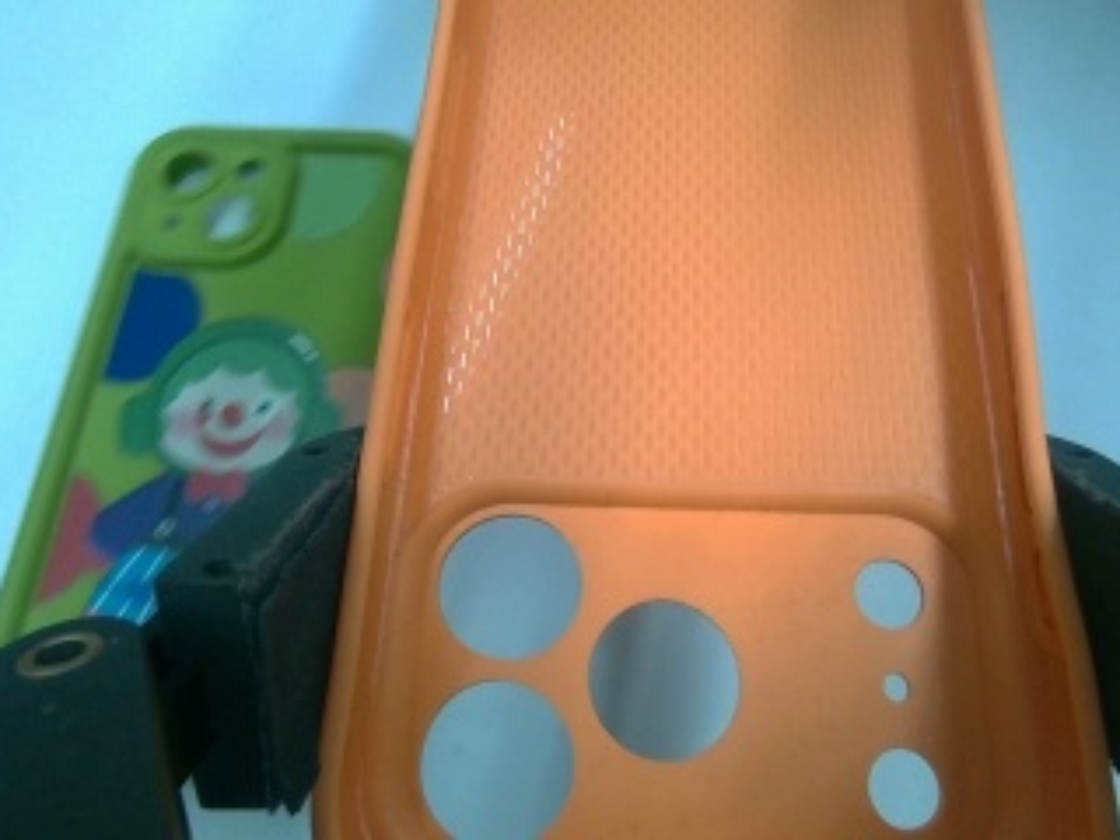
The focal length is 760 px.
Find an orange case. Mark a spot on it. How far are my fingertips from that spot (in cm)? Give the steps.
Where the fingertips would meet: at (680, 470), depth ≈ 11.4 cm
Orange case: at (705, 355), depth ≈ 9.0 cm
Forward = object depth − fingertip depth = 9.0 − 11.4 = -2.4 cm
Right of the fingertips ≈ 0.1 cm
Down from the fingertips ≈ -1.5 cm
Total distance = √(forward² + right² + down²) = √((-2.4)² + 0.1² + (-1.5)²) = 2.8 cm
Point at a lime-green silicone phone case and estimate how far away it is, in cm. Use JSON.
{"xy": [222, 369], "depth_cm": 17.1}
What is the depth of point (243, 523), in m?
0.067
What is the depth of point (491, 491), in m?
0.084
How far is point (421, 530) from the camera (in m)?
0.082
